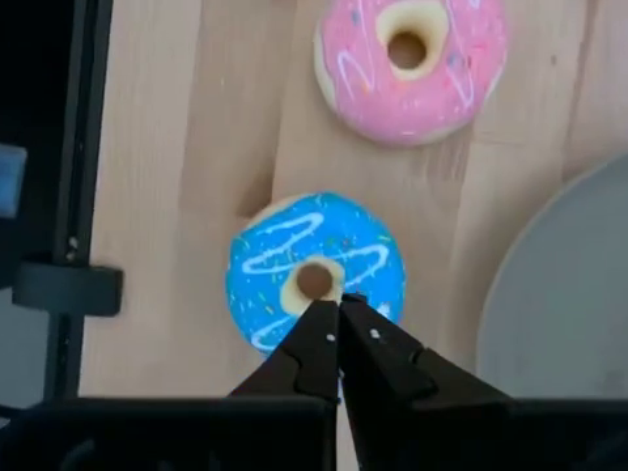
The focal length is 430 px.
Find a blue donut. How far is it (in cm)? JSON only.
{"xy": [317, 228], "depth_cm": 18.6}
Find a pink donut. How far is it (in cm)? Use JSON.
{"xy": [404, 105], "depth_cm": 17.8}
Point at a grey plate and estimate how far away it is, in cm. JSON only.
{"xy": [602, 287], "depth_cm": 20.3}
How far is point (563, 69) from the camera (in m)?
0.199
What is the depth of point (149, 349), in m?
0.225
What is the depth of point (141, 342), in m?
0.224
